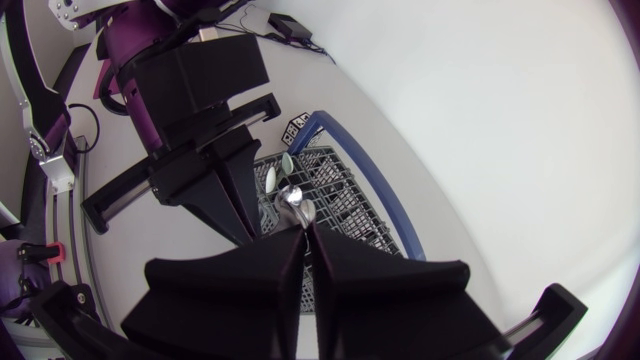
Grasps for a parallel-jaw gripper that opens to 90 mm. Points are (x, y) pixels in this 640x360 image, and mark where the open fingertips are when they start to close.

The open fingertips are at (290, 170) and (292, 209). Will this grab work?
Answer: No

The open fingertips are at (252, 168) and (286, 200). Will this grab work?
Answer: Yes

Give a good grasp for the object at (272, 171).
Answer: [[257, 170], [279, 197]]

